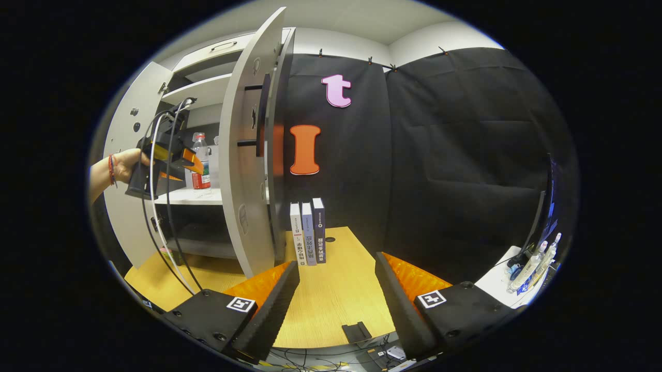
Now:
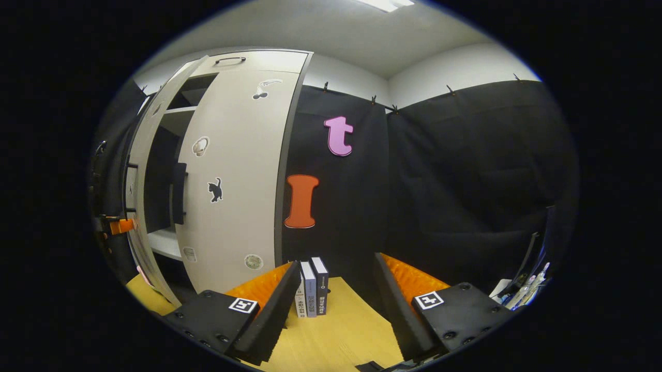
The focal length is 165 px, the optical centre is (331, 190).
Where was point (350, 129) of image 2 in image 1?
[348, 84]
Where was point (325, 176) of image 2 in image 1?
[327, 126]
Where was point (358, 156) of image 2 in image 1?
[358, 107]
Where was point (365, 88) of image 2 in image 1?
[364, 52]
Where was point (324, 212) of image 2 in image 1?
[327, 158]
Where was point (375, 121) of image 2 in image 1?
[373, 77]
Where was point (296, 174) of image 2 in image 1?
[298, 124]
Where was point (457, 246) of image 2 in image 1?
[462, 196]
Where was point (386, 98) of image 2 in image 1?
[386, 60]
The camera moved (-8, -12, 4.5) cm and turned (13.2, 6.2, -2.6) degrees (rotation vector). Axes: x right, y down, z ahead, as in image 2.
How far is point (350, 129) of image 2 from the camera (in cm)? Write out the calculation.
Same point in image 1: (348, 84)
Lens distortion: too large to triangulate
Depth ≈ 95.8 cm
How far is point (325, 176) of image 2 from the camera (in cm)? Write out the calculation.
Same point in image 1: (327, 126)
Lens distortion: too large to triangulate
Depth ≈ 88.9 cm
